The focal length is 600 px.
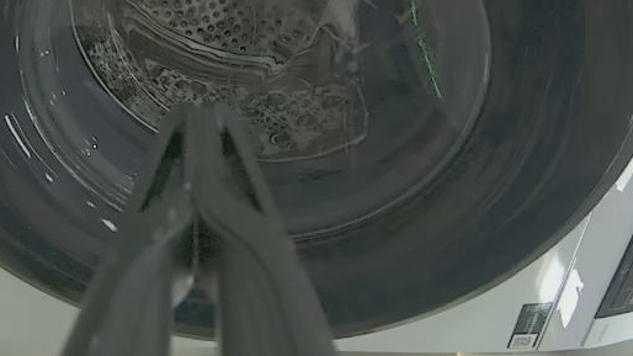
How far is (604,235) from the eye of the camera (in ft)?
1.719

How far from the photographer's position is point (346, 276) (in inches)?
20.00

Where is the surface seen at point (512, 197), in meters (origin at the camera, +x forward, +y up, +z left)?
(0.443, -0.011, -0.130)

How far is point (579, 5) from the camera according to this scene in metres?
0.345

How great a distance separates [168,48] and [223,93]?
0.176 ft

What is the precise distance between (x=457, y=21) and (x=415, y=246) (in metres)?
0.180

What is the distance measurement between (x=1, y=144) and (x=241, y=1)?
0.199 m

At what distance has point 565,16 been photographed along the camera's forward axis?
352mm

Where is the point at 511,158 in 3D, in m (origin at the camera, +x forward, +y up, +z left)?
(0.427, 0.015, -0.125)

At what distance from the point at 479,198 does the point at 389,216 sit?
6.6 cm

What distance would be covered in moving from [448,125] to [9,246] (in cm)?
34.3

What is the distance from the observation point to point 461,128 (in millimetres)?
431

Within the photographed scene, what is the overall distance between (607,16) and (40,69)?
0.342m

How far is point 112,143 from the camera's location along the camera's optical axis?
17.58 inches

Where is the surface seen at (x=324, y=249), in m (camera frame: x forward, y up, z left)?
(0.503, -0.056, -0.005)

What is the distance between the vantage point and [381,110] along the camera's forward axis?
44.9cm

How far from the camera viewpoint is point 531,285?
52.9 centimetres

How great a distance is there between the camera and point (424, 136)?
44.9 centimetres
